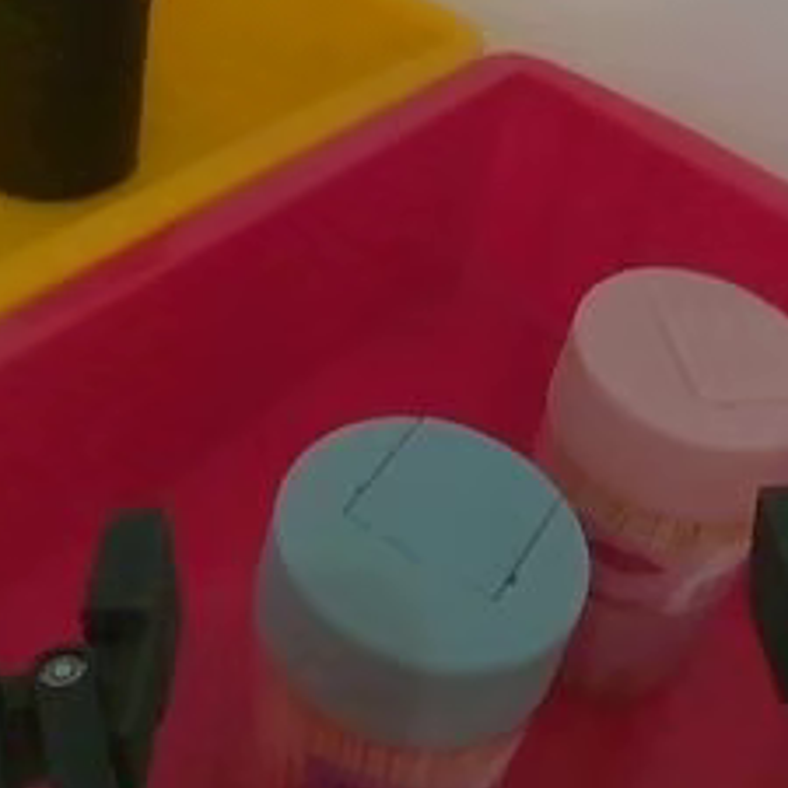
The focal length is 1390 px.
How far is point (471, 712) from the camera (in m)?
0.203
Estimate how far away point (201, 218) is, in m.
0.289
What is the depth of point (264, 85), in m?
0.410
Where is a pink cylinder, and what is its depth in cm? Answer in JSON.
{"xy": [691, 386], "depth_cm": 25.6}
